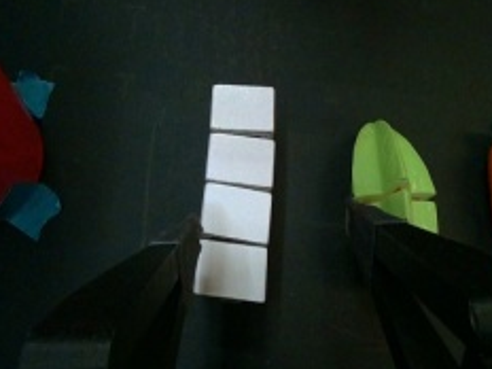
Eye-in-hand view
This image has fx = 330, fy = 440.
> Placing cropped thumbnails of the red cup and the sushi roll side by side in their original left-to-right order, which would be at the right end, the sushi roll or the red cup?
The sushi roll.
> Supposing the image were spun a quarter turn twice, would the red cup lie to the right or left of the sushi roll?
Right.
